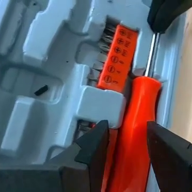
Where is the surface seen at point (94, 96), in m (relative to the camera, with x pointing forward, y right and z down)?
(0.109, -0.001, 0.001)

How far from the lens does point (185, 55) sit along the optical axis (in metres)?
0.153

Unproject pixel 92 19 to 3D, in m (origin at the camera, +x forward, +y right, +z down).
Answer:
(0.116, -0.002, -0.051)

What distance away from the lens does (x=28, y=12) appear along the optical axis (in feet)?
0.360

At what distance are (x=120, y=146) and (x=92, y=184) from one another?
0.046 m

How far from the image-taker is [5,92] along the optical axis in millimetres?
104

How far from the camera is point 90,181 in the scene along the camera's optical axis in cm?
6.2

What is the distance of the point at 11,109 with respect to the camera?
10.4 centimetres

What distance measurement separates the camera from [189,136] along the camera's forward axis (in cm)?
14.4

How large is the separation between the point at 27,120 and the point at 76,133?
0.097ft

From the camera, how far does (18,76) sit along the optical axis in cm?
10.7

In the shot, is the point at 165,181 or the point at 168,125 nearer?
the point at 165,181

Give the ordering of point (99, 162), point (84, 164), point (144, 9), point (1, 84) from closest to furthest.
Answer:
point (84, 164) → point (99, 162) → point (1, 84) → point (144, 9)

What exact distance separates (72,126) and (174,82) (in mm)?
78

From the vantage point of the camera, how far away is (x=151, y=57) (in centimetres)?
12.3

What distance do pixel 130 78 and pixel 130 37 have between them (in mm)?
29

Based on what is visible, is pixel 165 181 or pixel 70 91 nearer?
pixel 165 181
